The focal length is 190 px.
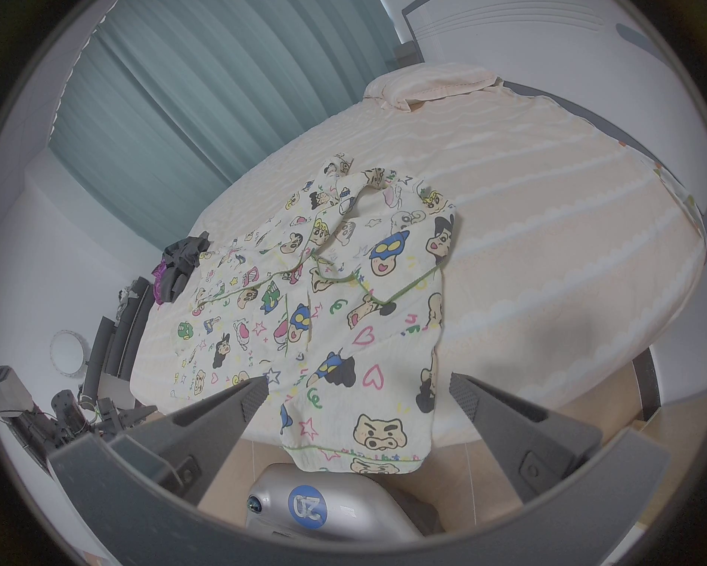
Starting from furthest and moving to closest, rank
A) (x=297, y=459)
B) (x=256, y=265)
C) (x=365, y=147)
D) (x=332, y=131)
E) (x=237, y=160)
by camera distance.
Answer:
(x=237, y=160) > (x=332, y=131) > (x=365, y=147) > (x=256, y=265) > (x=297, y=459)

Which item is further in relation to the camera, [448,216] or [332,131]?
[332,131]

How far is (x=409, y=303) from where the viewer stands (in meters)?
0.181

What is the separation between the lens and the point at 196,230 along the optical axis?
1025mm

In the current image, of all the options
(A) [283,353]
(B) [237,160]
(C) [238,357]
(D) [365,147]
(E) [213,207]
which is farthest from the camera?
(B) [237,160]

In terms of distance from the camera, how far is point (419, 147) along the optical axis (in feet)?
1.062

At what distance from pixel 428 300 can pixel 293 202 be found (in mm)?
363

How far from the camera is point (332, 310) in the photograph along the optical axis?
222 mm

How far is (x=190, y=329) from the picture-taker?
36.7 centimetres

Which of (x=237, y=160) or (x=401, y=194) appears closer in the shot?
(x=401, y=194)

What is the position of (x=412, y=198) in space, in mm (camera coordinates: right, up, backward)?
(80, 114, -244)

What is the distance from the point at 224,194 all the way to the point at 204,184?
0.569 m

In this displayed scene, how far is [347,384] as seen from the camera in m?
0.168

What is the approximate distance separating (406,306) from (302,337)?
4.93 inches

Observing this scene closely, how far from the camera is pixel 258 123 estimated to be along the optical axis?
44.02 inches

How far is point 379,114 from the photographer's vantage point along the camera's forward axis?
551 mm

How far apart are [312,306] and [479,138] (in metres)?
0.420

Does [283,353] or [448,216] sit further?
[283,353]

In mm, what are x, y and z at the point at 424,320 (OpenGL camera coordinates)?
(65, -35, -169)

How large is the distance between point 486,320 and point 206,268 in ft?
2.161

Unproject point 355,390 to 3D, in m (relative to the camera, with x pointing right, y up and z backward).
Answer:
(0.002, -0.099, -0.165)

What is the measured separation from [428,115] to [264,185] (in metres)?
0.620

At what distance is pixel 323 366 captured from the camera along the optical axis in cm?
18.5
